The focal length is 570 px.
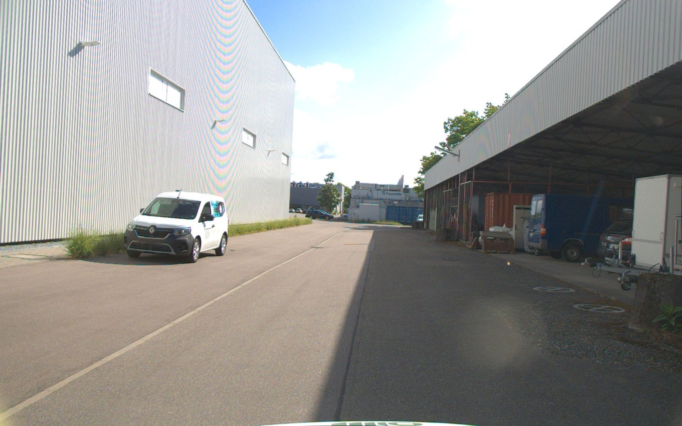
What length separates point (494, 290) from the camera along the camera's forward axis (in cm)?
1172

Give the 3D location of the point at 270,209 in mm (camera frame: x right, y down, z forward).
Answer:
(-6713, -11, 50936)

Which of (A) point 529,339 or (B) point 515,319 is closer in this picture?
(A) point 529,339

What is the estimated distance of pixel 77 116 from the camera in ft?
58.9

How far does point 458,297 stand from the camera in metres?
10.7

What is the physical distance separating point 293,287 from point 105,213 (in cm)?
1136

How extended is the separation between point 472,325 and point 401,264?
911 cm

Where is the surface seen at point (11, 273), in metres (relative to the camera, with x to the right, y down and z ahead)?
(-6.53, 1.19, 11.19)

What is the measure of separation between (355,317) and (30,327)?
167 inches

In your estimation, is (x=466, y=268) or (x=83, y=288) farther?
(x=466, y=268)

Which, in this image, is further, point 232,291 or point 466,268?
point 466,268

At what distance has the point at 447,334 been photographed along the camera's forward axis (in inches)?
289

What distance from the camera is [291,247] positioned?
2454 cm

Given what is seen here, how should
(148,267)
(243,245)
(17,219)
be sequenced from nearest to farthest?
(148,267) → (17,219) → (243,245)

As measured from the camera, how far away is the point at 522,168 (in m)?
42.7

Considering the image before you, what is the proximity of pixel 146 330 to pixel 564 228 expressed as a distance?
1637 centimetres

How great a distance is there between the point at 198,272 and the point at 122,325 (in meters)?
5.84

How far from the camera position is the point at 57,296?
30.1 feet

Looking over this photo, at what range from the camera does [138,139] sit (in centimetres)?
2255

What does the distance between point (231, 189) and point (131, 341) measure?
30817 mm

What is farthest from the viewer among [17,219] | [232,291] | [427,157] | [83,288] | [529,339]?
[427,157]

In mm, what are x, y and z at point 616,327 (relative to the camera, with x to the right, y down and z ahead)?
(3696, 1540, 7841)

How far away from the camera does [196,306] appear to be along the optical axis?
926 cm
